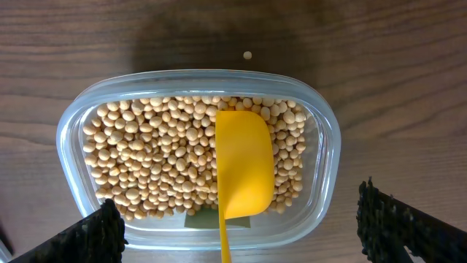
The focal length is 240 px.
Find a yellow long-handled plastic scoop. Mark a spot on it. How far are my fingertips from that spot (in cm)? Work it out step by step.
Where the fingertips would meet: at (230, 217), depth ≈ 9.5 cm
Yellow long-handled plastic scoop: at (244, 161), depth ≈ 13.3 cm
Forward = object depth - fingertip depth = 13.3 - 9.5 = 3.8 cm
Right of the fingertips ≈ 0.8 cm
Down from the fingertips ≈ -1.8 cm
Total distance = √(forward² + right² + down²) = √(3.8² + 0.8² + (-1.8)²) = 4.3 cm
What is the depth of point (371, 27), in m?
0.173
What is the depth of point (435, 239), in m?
0.065
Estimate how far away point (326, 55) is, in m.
0.180
